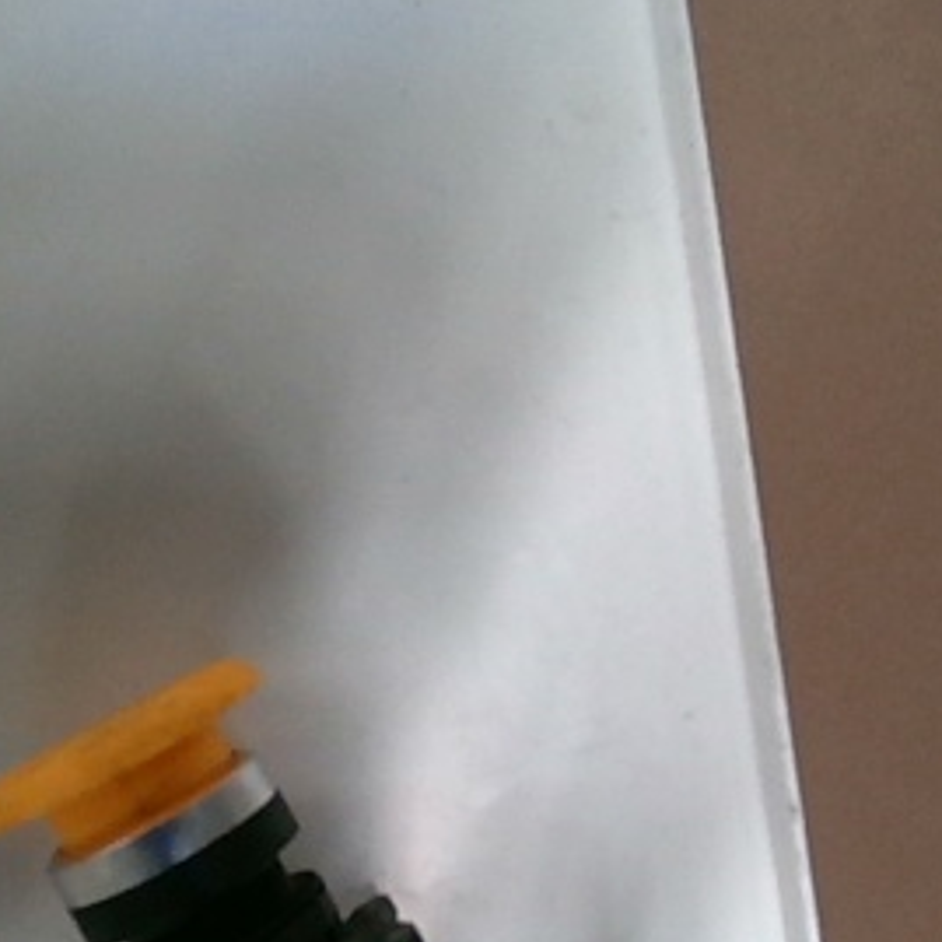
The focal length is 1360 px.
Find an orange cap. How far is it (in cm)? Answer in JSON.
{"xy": [124, 775], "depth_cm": 16.4}
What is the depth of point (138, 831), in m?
0.159
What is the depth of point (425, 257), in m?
0.191
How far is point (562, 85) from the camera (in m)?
0.194
